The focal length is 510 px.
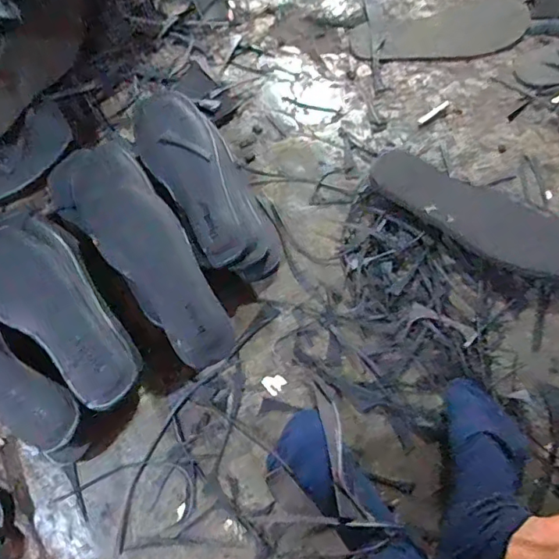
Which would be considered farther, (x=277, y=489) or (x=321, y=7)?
(x=321, y=7)

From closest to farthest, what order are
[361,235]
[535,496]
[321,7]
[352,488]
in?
1. [352,488]
2. [535,496]
3. [361,235]
4. [321,7]

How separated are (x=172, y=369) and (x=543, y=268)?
44.7 cm

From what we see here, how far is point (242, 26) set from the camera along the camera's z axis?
78.7 cm

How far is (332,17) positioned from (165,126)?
1.116 ft

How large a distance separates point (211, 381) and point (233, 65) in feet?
1.523

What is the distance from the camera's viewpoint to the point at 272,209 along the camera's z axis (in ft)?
2.170

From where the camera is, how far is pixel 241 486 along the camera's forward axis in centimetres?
54.8

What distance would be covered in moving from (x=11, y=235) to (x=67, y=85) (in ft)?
0.828

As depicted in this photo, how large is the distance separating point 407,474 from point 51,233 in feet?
1.558

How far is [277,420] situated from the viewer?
0.569 metres

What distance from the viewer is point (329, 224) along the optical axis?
2.141 ft

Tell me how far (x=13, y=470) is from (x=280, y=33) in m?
0.693

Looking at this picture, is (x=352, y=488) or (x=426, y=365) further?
(x=426, y=365)

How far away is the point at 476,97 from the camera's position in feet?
2.413

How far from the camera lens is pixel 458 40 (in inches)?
30.28

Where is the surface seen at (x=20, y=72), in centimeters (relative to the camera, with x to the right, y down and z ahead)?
(-33.3, -26.5, 65.1)

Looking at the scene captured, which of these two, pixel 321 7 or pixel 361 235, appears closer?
pixel 361 235

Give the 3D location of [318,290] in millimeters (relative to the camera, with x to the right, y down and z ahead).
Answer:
(46, 13, 622)

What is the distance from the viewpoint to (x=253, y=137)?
705 millimetres

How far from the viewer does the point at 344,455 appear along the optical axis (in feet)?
1.675

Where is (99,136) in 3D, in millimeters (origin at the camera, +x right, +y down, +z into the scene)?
(-246, -196, 697)

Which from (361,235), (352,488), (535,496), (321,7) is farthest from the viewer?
(321,7)
